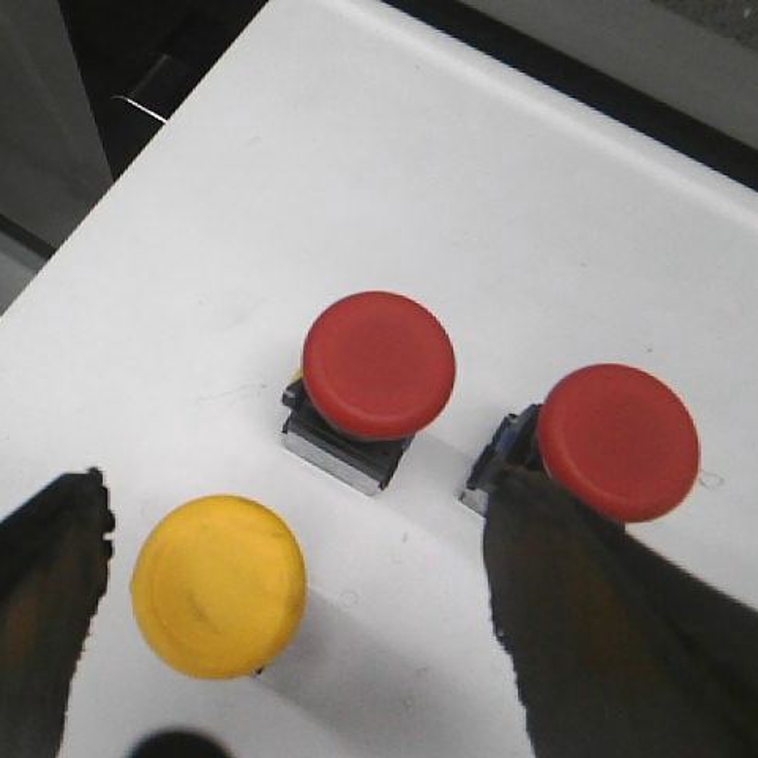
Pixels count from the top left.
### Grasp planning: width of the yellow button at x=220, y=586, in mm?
Maybe 38mm.

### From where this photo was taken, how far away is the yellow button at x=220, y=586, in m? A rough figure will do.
Approximately 0.17m.

